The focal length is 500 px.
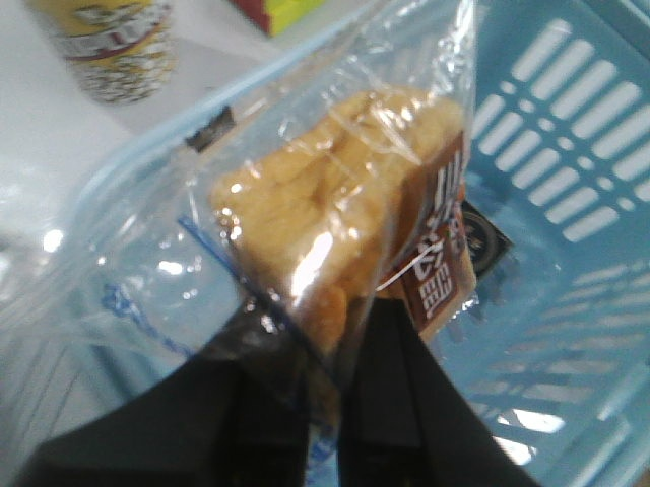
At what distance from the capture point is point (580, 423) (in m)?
0.206

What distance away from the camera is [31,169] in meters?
0.400

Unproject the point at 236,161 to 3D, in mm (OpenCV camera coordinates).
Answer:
(-20, -13, 109)

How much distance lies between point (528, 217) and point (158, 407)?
1.267 feet

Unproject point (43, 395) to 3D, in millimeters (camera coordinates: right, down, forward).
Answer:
(-194, 120, 345)

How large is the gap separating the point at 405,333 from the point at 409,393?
2.0 cm

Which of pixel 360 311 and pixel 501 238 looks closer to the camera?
pixel 360 311

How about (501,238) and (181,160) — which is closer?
(181,160)

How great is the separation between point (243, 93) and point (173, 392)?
175 mm

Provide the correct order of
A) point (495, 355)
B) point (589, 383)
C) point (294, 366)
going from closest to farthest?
point (294, 366) → point (589, 383) → point (495, 355)

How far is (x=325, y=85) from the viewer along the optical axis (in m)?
0.130

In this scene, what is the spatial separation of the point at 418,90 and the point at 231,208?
0.060 meters

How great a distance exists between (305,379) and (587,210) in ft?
1.087

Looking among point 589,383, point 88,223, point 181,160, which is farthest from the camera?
point 589,383

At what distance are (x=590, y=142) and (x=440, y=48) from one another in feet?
0.757

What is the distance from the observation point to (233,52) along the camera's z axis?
45.6 cm

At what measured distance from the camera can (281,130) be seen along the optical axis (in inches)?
4.63

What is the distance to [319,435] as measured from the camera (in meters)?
0.095

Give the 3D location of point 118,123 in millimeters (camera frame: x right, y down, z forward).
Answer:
(-174, -82, 421)

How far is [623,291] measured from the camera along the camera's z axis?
0.298 meters

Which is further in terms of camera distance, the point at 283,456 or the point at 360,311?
the point at 360,311

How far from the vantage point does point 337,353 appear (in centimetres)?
9.2

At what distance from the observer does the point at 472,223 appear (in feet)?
1.245
